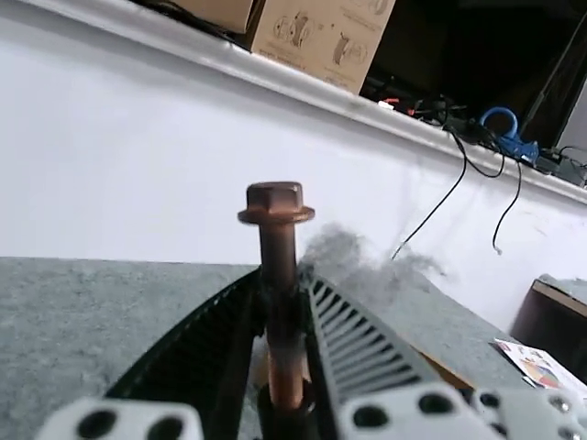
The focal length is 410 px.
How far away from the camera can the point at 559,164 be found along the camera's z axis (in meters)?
0.88

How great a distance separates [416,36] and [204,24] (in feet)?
1.48

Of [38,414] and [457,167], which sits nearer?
[38,414]

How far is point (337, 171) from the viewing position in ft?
1.94

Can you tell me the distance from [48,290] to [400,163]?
506 mm

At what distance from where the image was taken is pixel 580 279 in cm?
118.1

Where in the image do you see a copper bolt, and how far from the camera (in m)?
[275,203], 0.123 m

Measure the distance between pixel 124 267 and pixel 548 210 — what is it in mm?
924

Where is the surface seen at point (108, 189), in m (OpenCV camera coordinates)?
(-0.190, -0.033, 0.428)

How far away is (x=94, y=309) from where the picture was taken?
1.188 feet

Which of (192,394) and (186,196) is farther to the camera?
(186,196)

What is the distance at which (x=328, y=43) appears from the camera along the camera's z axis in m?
0.46

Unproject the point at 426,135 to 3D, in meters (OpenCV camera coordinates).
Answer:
(0.207, -0.133, 0.640)

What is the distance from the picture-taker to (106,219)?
440 millimetres

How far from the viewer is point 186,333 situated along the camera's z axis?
0.337 feet

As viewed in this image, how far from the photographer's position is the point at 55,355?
296 millimetres

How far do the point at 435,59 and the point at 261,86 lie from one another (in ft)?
1.37

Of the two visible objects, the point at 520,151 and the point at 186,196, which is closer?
the point at 186,196
